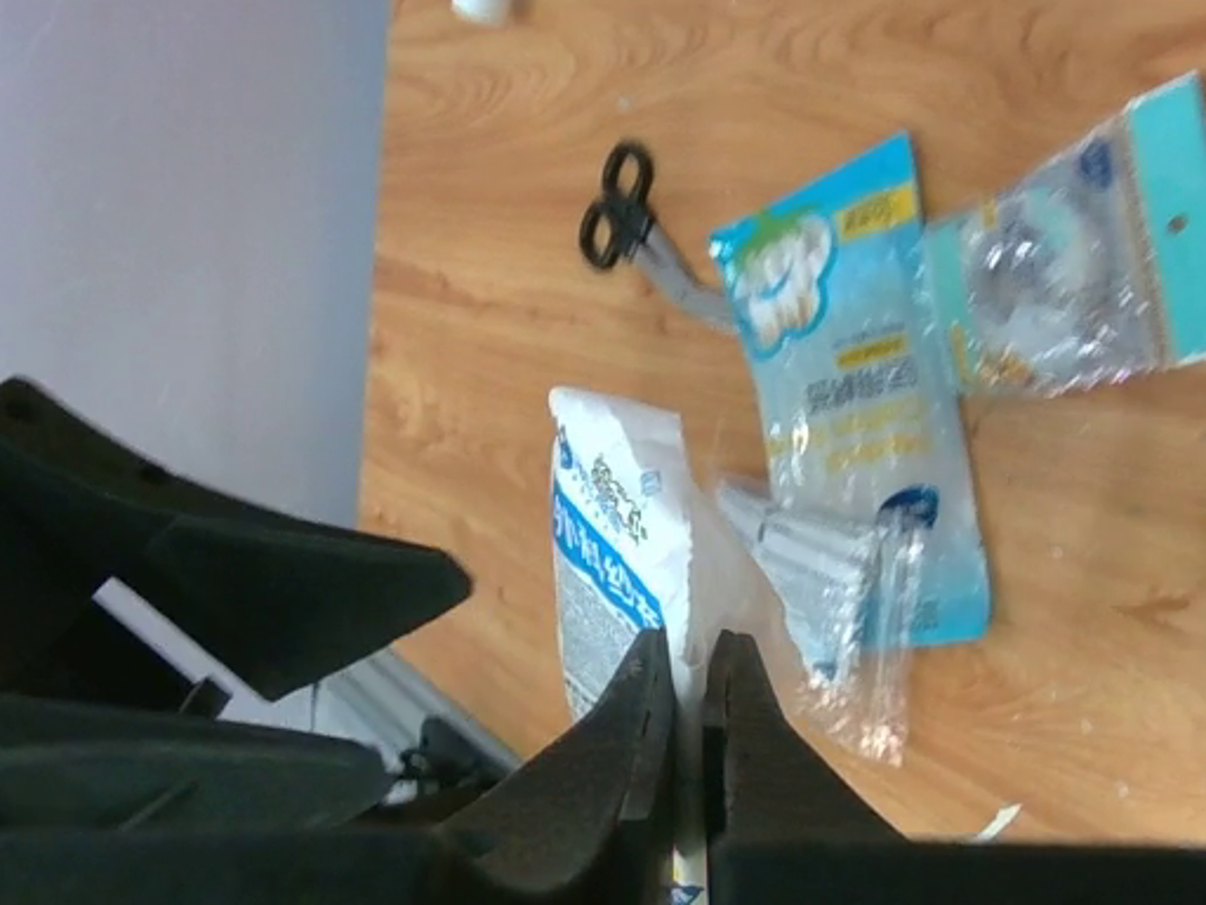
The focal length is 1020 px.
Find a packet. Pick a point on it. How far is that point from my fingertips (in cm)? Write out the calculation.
Where the fingertips would meet: at (701, 658), depth ≈ 14.9 cm
Packet: at (1079, 283), depth ≈ 29.4 cm
Forward = object depth - fingertip depth = 29.4 - 14.9 = 14.5 cm
Right of the fingertips ≈ 10.4 cm
Down from the fingertips ≈ -8.9 cm
Total distance = sqrt(forward^2 + right^2 + down^2) = sqrt(14.5^2 + 10.4^2 + (-8.9)^2) = 19.9 cm
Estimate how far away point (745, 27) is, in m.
0.418
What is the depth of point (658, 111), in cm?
46.2
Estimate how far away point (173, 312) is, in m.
0.673
